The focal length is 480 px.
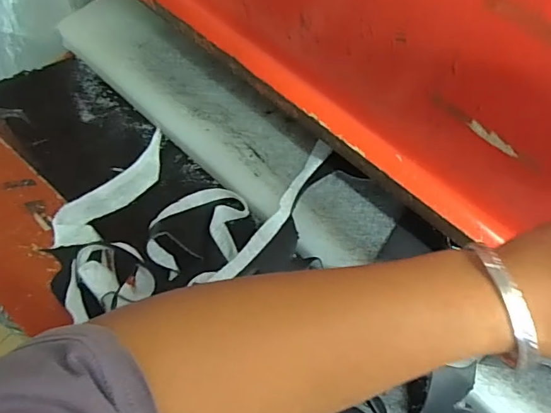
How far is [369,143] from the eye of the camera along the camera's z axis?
1.479ft

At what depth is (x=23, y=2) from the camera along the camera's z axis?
21.61 inches

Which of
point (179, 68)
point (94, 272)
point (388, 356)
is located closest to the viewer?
point (388, 356)

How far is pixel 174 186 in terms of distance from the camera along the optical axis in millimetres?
536

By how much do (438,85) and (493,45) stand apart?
61 mm

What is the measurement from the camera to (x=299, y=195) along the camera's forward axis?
499mm

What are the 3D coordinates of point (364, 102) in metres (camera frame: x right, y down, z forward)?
(0.082, -0.095, 0.437)

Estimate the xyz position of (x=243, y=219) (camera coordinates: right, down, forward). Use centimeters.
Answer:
(-3.6, 1.4, 52.3)

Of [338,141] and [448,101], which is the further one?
[338,141]

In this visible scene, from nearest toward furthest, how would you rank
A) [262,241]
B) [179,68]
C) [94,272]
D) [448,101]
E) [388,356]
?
[388,356] < [448,101] < [94,272] < [262,241] < [179,68]

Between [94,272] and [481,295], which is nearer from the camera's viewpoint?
[481,295]

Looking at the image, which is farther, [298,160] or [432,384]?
[298,160]

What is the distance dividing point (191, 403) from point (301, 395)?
0.154ft

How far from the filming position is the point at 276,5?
424 millimetres

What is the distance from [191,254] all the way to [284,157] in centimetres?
14.4

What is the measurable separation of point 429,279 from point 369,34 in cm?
22.8

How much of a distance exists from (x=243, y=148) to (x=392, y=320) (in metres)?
0.346

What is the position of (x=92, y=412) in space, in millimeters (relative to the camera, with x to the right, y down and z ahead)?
(-69, 77, 179)

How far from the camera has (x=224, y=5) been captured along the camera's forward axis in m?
0.468

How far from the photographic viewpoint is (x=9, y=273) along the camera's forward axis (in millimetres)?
472

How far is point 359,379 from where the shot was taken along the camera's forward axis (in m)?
0.212

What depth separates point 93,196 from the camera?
492 mm

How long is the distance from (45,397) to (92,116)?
441 millimetres
